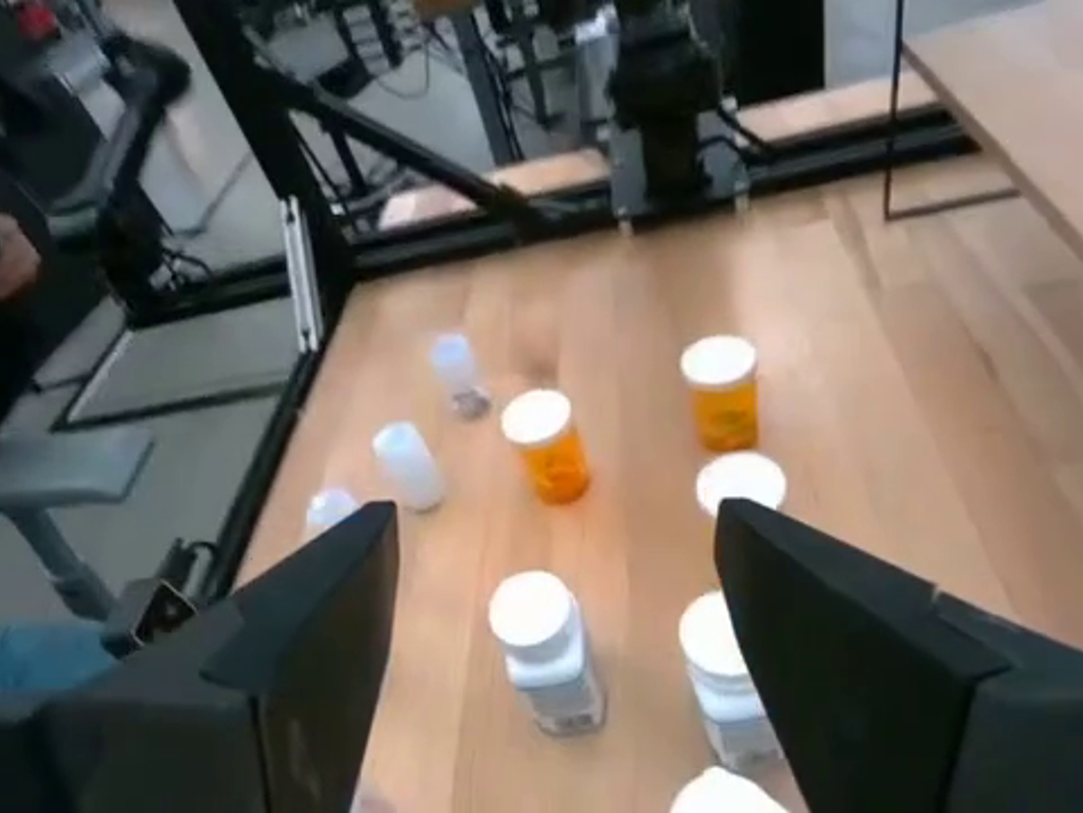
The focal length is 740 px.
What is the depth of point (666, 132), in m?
0.65
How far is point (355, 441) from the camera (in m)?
0.60
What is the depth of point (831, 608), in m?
0.08
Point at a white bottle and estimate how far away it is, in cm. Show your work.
Pixel: (538, 624)
Opposite edges: (509, 667), (586, 642)
Size in pixels = sqrt((586 - 509)^2 + (667 - 642)^2) = 81 px
Actual size ≈ 3.8 cm
Depth = focal length * actual size / size in pixels = 740 * 3.8 / 81 = 34.7 cm
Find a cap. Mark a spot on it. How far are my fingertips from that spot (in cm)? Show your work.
Where the fingertips would meet: at (575, 532), depth ≈ 10.9 cm
Cap: at (743, 473), depth ≈ 38.2 cm
Forward = object depth - fingertip depth = 38.2 - 10.9 = 27.3 cm
Right of the fingertips ≈ 11.4 cm
Down from the fingertips ≈ 1.6 cm
Distance = sqrt(forward^2 + right^2 + down^2) = sqrt(27.3^2 + 11.4^2 + 1.6^2) = 29.6 cm
